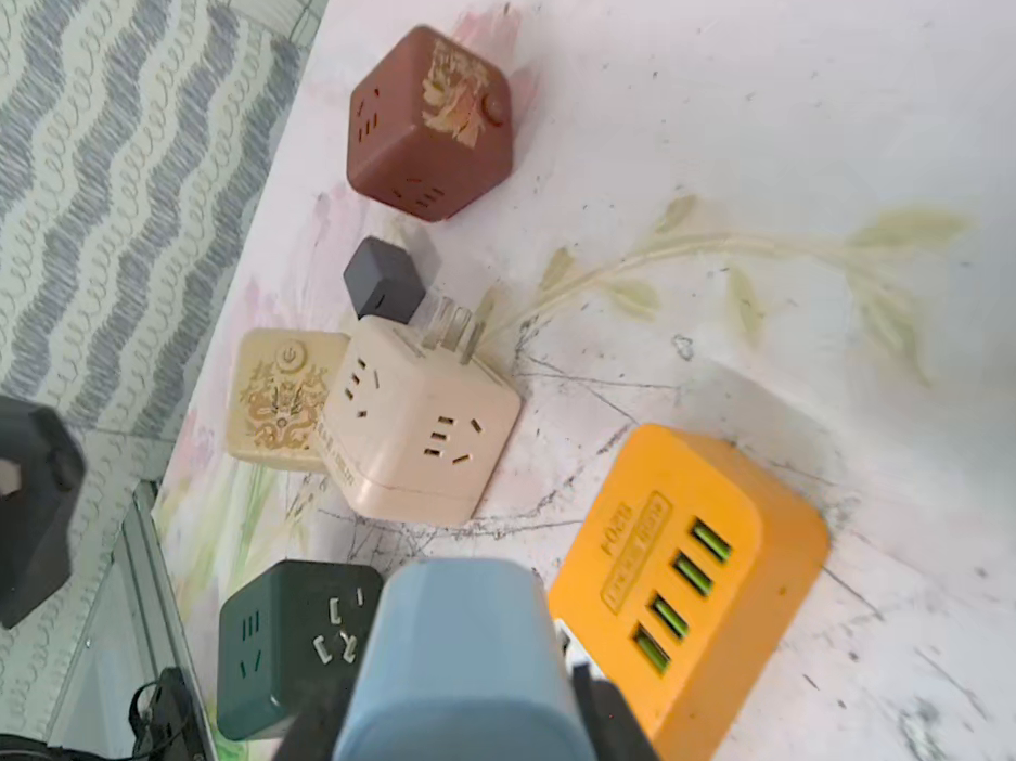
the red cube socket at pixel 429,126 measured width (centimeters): 8.0
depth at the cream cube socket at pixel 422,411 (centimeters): 26.5
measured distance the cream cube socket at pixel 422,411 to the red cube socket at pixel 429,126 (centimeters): 11.3
